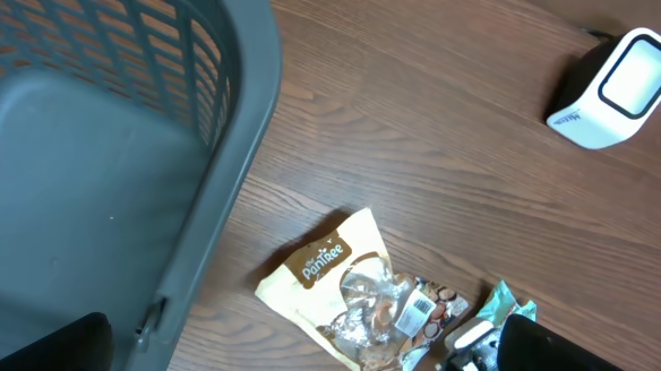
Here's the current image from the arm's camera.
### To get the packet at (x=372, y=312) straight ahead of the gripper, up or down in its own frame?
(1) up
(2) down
(2) down

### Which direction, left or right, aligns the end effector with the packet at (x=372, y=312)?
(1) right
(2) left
(1) right

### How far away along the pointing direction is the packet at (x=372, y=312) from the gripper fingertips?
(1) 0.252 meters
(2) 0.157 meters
(1) 0.252 meters

